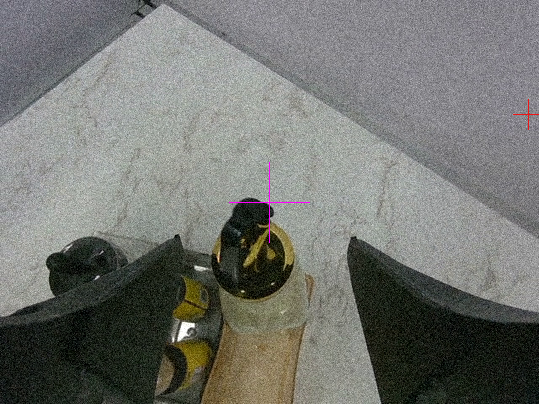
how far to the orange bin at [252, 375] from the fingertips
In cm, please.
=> 26.5
